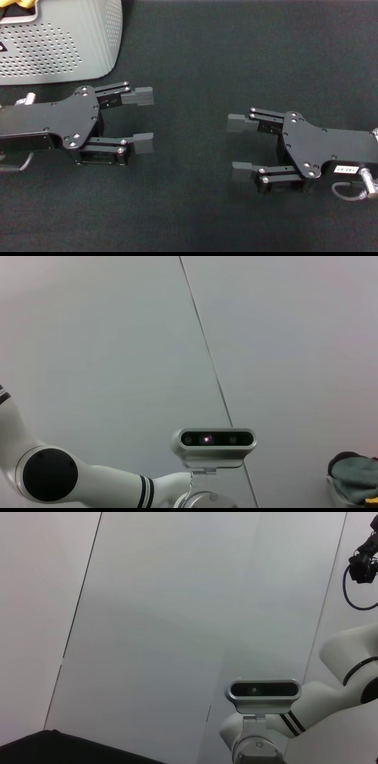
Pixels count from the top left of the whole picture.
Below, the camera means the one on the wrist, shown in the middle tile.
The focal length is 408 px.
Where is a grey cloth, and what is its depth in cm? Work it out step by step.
Pixel: (355, 476)
Endpoints: (356, 456), (356, 503)
Size in pixels = 503 - 456 = 47 px
Real size ~ 7.0 cm
Distance = focal length * real size / size in pixels = 408 * 7.0 / 47 = 60.8 cm
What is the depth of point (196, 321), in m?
0.761
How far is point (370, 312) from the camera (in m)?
0.765
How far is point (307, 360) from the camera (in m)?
0.753
